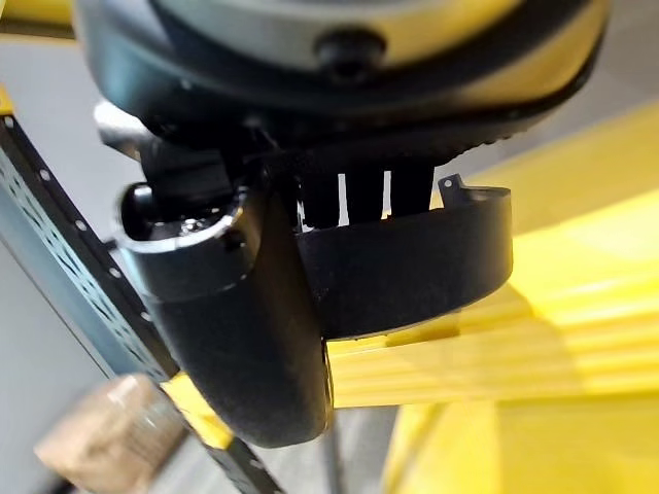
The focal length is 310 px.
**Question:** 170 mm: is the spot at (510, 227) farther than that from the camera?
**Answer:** no

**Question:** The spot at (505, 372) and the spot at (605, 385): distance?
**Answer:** The distance of the spot at (505, 372) from the spot at (605, 385) is about 42 mm.

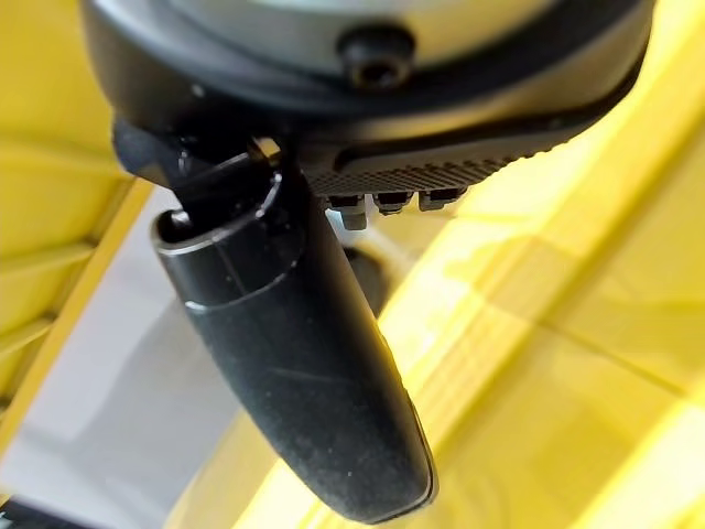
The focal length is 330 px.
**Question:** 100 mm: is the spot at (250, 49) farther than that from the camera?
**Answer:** no

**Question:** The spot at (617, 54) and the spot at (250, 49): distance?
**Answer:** The distance of the spot at (617, 54) from the spot at (250, 49) is about 51 mm.

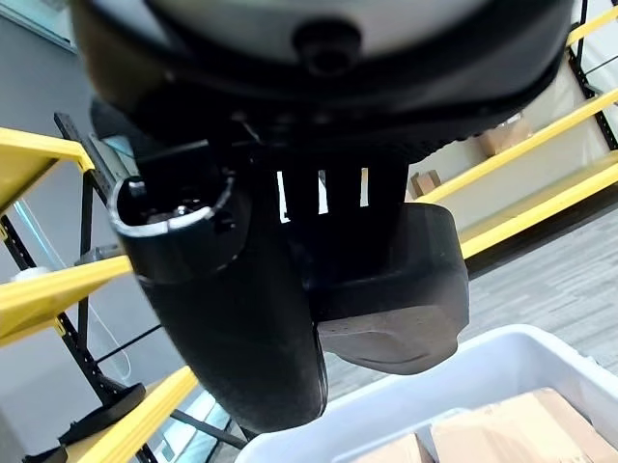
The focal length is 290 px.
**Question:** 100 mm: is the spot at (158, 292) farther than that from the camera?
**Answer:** no

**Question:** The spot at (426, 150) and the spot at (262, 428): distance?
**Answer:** The distance of the spot at (426, 150) from the spot at (262, 428) is about 92 mm.

